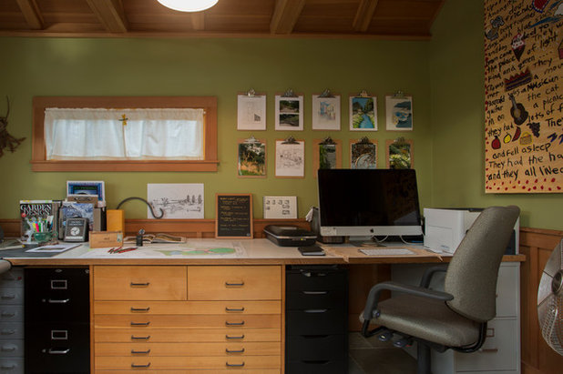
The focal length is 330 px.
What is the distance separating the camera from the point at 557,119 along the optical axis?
177 centimetres

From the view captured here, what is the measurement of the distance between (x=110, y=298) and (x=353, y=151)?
6.75ft

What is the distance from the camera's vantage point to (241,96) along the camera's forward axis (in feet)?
9.12

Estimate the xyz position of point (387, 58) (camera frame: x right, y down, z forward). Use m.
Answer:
(0.91, -1.10, 2.87)

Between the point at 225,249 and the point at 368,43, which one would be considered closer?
the point at 225,249

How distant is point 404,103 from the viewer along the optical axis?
286cm

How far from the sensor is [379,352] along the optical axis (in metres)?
2.55

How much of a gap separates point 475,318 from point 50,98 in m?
3.23

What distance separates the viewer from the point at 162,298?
1.97 meters

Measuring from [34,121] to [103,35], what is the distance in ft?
2.92

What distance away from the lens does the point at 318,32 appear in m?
2.82

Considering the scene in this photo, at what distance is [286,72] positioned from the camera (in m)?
2.81

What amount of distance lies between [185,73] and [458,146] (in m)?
2.24

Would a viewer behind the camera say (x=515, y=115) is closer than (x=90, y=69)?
Yes

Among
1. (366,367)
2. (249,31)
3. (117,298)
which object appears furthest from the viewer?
(249,31)

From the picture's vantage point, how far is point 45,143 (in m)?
2.71

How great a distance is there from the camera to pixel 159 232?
8.95 feet

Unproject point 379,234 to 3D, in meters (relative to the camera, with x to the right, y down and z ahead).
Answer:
(0.69, 0.34, 2.37)

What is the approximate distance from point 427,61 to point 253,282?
2369 millimetres

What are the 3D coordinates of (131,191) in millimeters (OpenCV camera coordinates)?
(-1228, 37, 2738)

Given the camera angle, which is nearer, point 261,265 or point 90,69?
point 261,265

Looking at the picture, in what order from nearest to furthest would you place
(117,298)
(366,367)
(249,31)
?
1. (117,298)
2. (366,367)
3. (249,31)

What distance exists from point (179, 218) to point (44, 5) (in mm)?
1965
